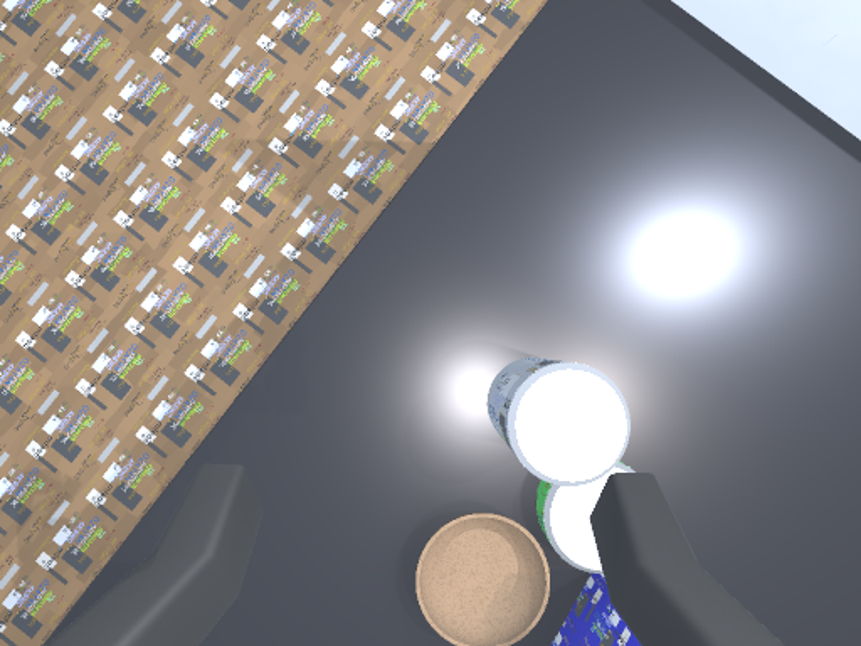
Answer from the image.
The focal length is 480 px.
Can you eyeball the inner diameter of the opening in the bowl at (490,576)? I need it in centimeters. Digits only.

10

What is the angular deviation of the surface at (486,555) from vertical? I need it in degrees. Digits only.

90

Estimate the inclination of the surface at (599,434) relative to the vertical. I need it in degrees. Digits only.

90

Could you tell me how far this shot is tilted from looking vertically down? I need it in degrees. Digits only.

3

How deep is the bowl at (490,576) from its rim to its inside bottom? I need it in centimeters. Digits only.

2

